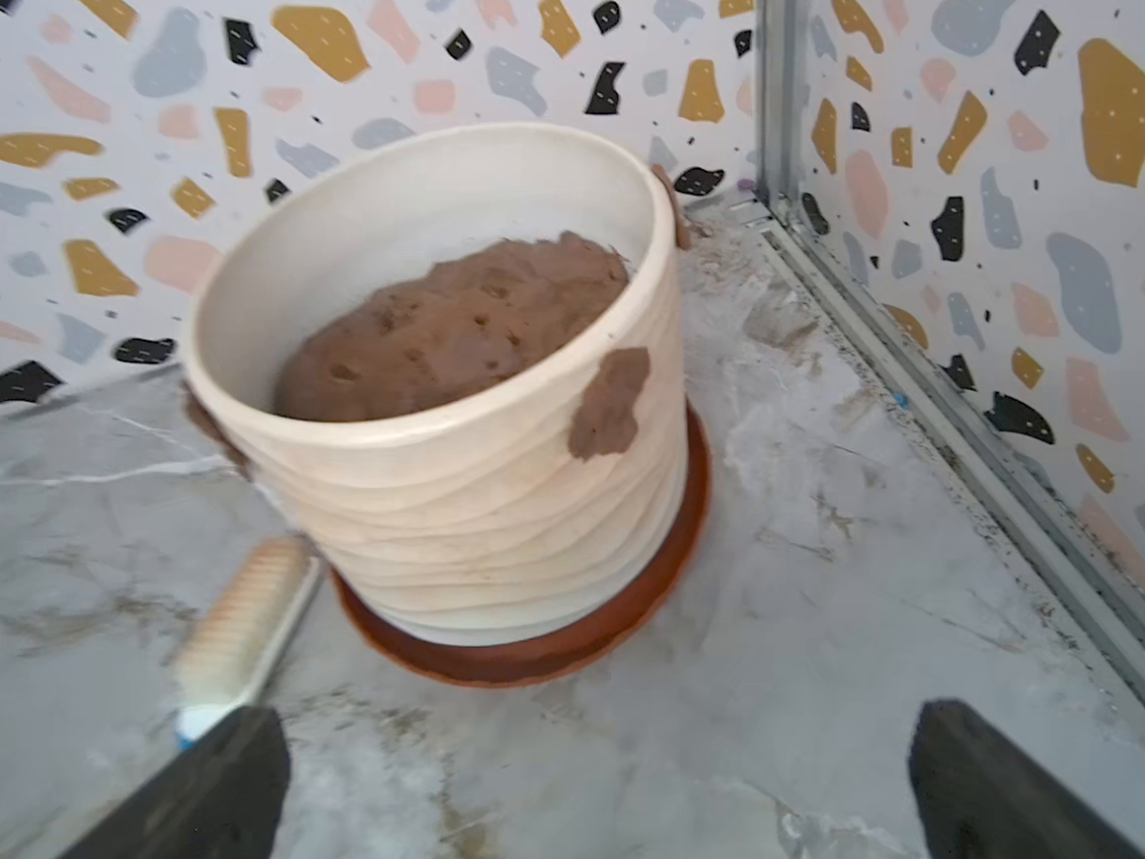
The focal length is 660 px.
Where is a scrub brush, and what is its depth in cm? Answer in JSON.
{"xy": [224, 663], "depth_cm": 31.5}
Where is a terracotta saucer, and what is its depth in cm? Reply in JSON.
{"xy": [520, 663], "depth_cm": 30.2}
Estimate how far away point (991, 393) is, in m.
0.425
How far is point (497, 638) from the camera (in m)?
0.296
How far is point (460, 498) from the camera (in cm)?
22.7
